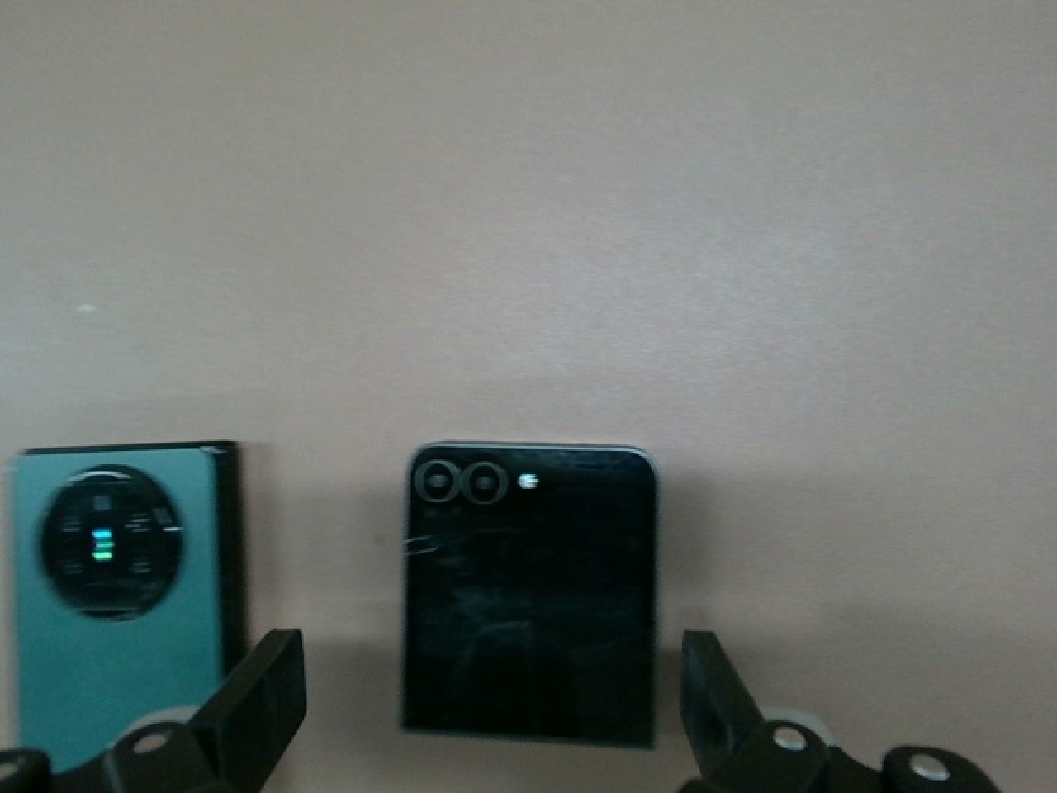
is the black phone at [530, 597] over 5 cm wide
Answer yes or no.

yes

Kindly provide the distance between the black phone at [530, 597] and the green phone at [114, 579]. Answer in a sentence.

The Euclidean distance from the black phone at [530, 597] to the green phone at [114, 579] measures 12.8 cm.

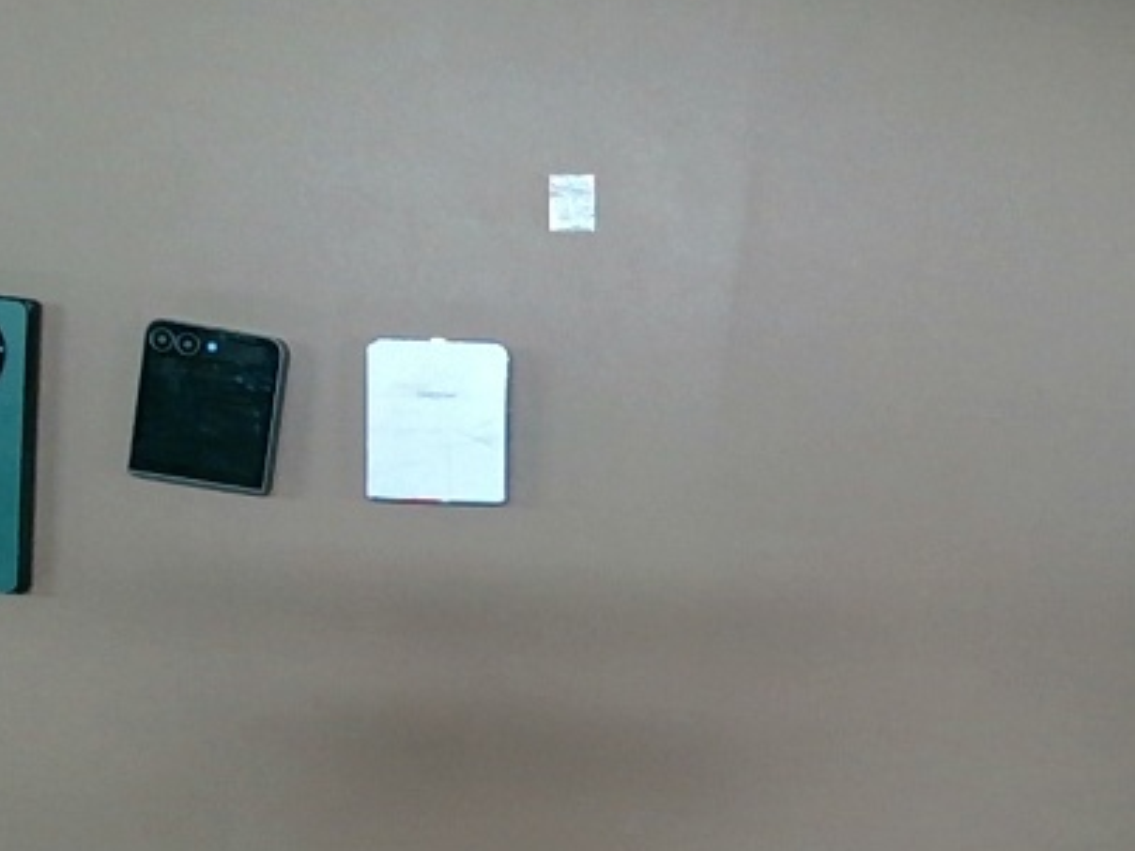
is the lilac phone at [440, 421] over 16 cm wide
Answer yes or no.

no

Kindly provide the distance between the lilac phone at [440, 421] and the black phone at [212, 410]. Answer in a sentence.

The Euclidean distance from the lilac phone at [440, 421] to the black phone at [212, 410] measures 11.9 cm.

